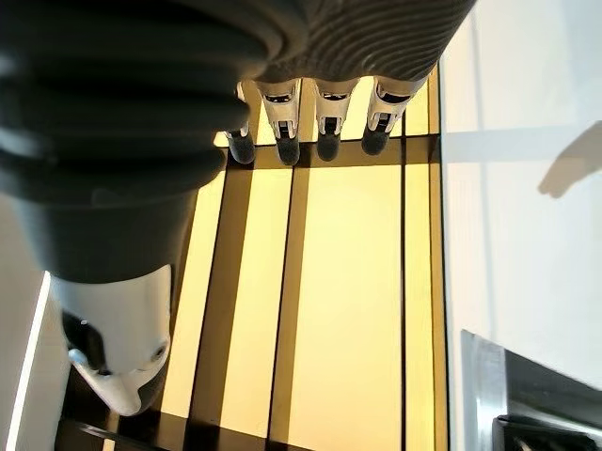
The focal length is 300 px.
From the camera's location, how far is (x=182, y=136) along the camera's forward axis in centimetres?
6.0

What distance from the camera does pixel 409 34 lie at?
0.247 ft

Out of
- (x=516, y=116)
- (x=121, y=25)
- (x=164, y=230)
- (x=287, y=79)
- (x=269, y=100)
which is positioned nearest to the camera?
(x=121, y=25)

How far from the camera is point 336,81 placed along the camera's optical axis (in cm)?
9.4

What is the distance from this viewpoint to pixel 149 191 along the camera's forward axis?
6.0 centimetres

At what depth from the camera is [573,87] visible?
54.0 centimetres

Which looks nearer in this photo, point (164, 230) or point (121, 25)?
point (121, 25)

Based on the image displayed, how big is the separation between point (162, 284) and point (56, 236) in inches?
0.95

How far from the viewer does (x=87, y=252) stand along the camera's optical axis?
61 millimetres

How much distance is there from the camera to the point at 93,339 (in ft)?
0.232

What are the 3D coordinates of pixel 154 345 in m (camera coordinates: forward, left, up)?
(0.079, 0.035, -0.028)

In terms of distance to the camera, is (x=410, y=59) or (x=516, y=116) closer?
(x=410, y=59)

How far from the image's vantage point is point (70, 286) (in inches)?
2.55

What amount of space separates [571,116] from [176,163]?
746 mm

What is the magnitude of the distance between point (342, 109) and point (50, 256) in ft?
0.413

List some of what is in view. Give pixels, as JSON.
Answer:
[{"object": "amber wall panels", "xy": [347, 310]}]

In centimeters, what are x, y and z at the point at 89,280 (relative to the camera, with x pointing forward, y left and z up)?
(6.5, 4.3, -0.9)
